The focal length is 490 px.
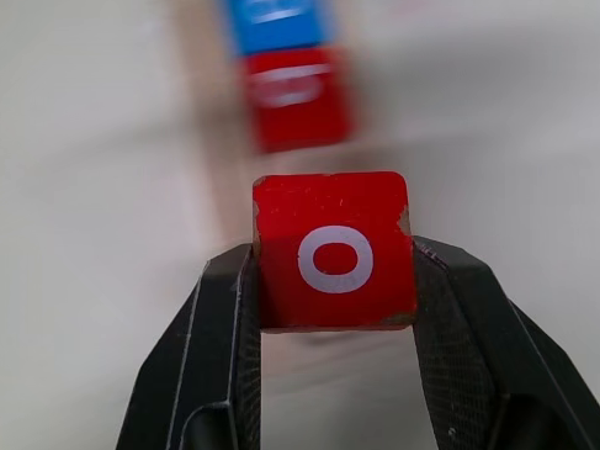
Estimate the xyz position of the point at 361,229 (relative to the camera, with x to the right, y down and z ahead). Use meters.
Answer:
(0.012, 0.001, 0.094)

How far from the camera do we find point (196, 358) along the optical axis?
0.064 meters

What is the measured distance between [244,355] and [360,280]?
0.102 feet

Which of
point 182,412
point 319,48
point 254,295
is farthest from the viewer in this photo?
point 319,48

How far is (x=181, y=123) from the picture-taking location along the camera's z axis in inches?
7.11

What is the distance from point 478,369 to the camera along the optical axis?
0.064 meters

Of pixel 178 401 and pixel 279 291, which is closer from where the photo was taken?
pixel 178 401

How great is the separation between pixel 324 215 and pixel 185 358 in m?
0.042

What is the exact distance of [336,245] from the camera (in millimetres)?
93

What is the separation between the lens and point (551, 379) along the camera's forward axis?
2.44 inches

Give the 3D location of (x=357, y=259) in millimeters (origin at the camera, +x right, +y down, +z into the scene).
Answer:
(11, 7, 93)

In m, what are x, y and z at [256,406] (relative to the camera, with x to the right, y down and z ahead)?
(-0.007, 0.028, 0.075)

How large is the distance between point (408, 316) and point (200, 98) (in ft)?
0.411

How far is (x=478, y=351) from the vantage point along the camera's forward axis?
6.5 centimetres

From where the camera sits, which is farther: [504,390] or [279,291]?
[279,291]

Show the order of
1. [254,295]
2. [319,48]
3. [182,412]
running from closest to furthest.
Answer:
[182,412] < [254,295] < [319,48]

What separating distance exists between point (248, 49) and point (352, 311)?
11.2 centimetres

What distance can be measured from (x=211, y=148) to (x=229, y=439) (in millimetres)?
132

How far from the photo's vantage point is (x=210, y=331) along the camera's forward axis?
0.223 ft

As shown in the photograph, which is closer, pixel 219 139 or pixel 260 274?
pixel 260 274

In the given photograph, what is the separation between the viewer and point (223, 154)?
17.8cm

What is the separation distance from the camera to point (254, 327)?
8.2 cm

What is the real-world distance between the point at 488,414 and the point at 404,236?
1.55 inches
